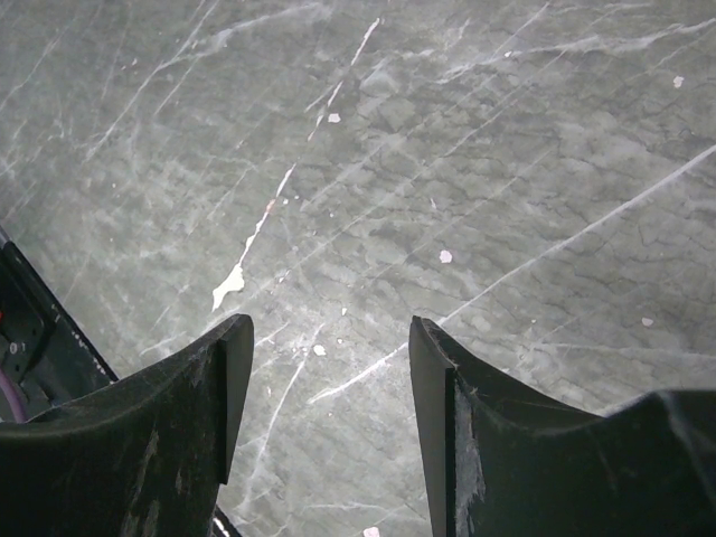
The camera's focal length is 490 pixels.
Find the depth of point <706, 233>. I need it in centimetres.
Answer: It's 21.0 centimetres away.
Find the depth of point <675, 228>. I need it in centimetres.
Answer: It's 21.5 centimetres away.
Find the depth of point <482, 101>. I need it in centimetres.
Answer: It's 25.7 centimetres away.
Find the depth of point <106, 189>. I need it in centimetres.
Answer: It's 39.7 centimetres away.
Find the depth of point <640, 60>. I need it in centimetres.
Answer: It's 22.5 centimetres away.
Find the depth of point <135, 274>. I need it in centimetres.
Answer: It's 37.4 centimetres away.
